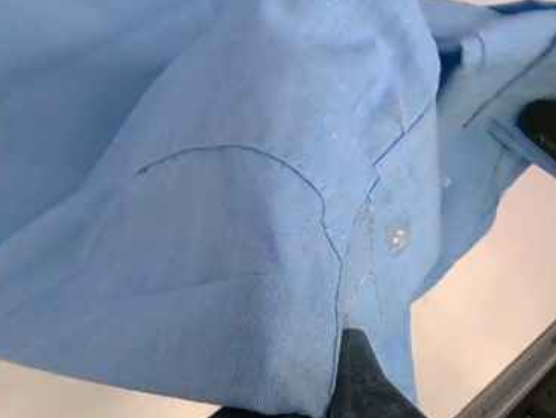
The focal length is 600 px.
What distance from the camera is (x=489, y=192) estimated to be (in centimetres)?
23.4

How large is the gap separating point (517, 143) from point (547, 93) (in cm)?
2.4

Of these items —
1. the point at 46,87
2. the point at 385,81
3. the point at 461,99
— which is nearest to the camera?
the point at 385,81

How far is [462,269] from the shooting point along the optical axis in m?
0.462

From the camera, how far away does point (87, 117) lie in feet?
0.871

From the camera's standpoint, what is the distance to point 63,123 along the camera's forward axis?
26.1 cm

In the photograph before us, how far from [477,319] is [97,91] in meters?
0.355

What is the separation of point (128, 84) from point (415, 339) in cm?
27.6

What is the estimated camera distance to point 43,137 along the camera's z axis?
257 millimetres

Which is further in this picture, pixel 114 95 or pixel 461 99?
pixel 114 95

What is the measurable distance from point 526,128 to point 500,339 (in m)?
0.338

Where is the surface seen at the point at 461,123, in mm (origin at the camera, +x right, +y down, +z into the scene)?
(65, -30, 206)

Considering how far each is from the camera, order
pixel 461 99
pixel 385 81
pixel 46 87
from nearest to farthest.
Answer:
pixel 385 81
pixel 461 99
pixel 46 87

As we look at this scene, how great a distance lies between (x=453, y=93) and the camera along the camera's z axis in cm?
18.8

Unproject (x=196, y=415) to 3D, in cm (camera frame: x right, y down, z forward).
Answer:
(-4.5, 11.3, 32.1)

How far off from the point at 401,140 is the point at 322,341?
0.073 metres

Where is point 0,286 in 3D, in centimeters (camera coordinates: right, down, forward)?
(-10.5, 3.0, 23.5)

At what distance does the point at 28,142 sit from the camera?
254 millimetres

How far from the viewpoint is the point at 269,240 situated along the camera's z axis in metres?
0.121

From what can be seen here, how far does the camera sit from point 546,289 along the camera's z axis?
55.2 centimetres

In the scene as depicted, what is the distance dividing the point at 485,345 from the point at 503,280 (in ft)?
0.199

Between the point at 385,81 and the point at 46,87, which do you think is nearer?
the point at 385,81
